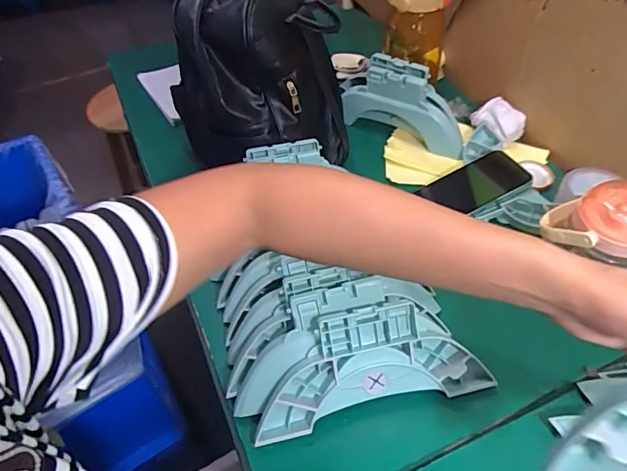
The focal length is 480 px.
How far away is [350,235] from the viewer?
327 millimetres

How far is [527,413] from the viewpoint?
488 millimetres

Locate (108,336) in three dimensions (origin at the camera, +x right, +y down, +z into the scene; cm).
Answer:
(-11.8, 5.9, 27.7)

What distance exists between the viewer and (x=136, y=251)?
278 mm

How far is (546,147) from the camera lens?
0.768 meters

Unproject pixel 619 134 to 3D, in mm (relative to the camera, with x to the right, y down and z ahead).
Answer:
(415, -137, 650)

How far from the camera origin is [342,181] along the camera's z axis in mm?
326

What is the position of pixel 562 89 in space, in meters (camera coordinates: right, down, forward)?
(0.371, -0.217, 0.713)

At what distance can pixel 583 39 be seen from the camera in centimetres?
65.0

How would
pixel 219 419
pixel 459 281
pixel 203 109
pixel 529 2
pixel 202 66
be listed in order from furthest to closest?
pixel 219 419, pixel 529 2, pixel 203 109, pixel 202 66, pixel 459 281

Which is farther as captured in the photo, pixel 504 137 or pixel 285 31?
pixel 504 137

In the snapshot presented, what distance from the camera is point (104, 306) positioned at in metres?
0.272

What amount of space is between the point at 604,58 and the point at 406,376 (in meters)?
0.501

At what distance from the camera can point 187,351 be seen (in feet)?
3.951

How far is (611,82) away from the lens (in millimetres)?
643

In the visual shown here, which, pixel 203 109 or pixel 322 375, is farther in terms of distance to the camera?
pixel 203 109

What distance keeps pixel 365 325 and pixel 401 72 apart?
1.453ft

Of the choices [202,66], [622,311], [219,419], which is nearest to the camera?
[622,311]

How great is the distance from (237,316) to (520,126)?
550 millimetres

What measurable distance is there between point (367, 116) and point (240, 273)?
0.380 metres

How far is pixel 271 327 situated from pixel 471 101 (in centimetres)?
57.8

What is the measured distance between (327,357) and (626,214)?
0.335 metres

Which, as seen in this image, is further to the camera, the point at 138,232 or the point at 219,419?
the point at 219,419
